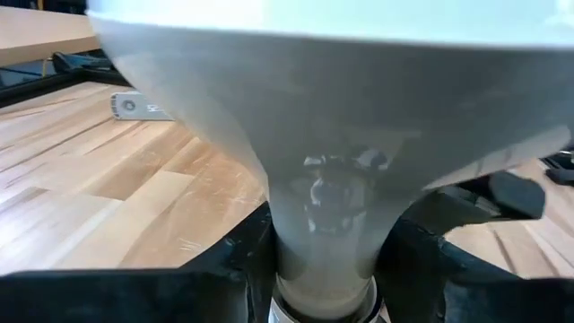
> What is the depth value of pixel <212, 187>? (Unit: millimetres)
I'd estimate 282mm.
> What is the depth value of pixel <465, 216>? (Unit: millimetres)
Approximately 157mm.
> distance camera pixel <54, 180>
(Unit: millimetres)
About 279mm from the camera.
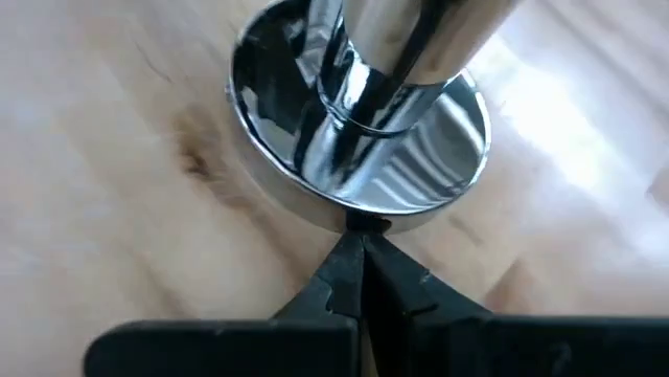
> What is the depth value of pixel <518, 216>? (Unit: millimetres)
I'd estimate 137mm.
> What is the depth value of pixel <439, 263>? (Unit: millimetres)
Approximately 118mm.
> distance camera pixel <481, 87>
(Unit: millimetres)
About 170mm from the camera.
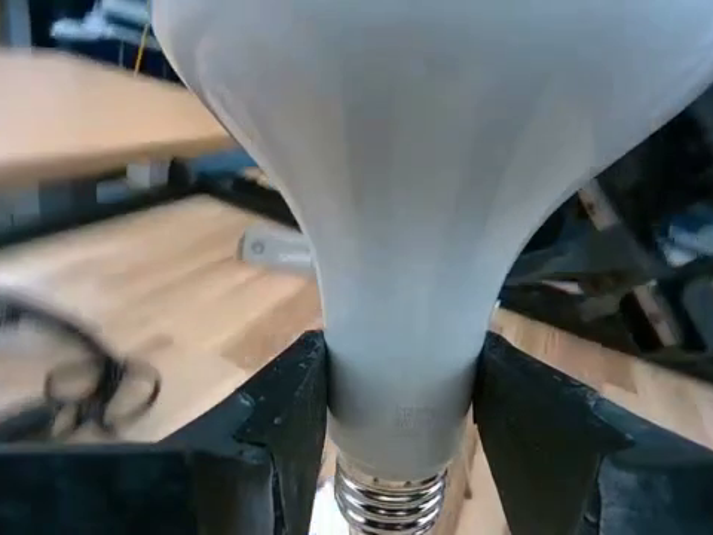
> What is the depth value of pixel <556, 155>? (Unit: millimetres)
I'd estimate 66mm.
> What is the depth value of pixel <144, 182>? (Unit: millimetres)
Approximately 668mm.
> distance camera pixel <5, 131>
(Unit: millimetres)
About 607mm from the camera.
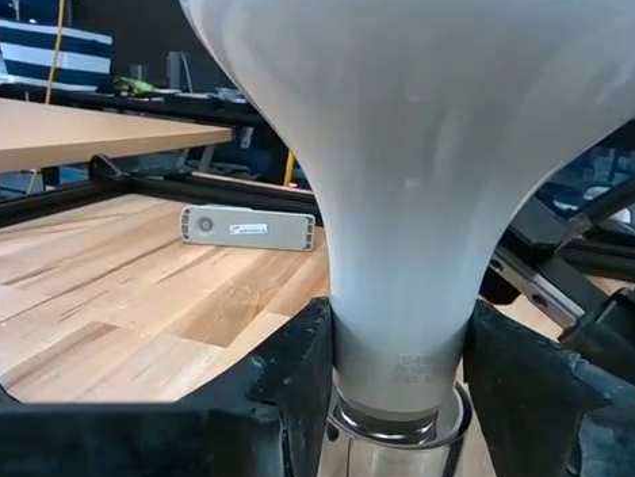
> What is the depth value of pixel <294, 273>? (Unit: millimetres)
I'd estimate 365mm.
> What is the depth value of pixel <238, 268>? (Unit: millimetres)
Approximately 361mm.
> distance camera pixel <237, 446>
(Unit: millimetres)
About 45mm from the camera.
